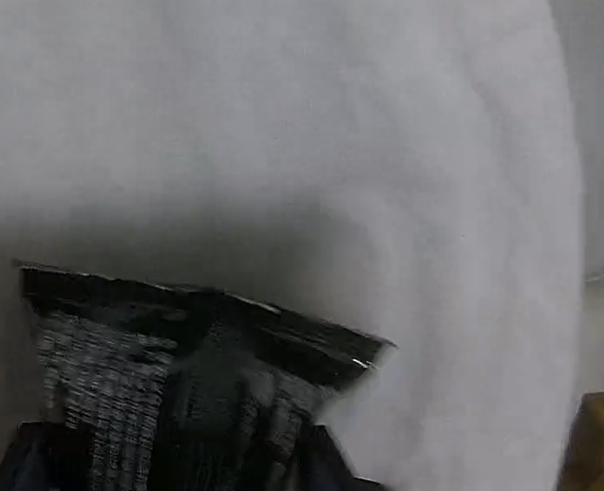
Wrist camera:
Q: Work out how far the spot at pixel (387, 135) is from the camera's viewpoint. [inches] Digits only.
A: 6.3
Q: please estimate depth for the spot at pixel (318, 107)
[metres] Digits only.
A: 0.152
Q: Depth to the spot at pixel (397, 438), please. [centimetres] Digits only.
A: 18.3
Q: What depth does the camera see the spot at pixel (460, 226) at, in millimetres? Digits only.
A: 175
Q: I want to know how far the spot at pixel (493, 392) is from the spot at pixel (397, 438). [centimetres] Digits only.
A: 4.8
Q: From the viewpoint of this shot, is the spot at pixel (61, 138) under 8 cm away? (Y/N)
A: N.
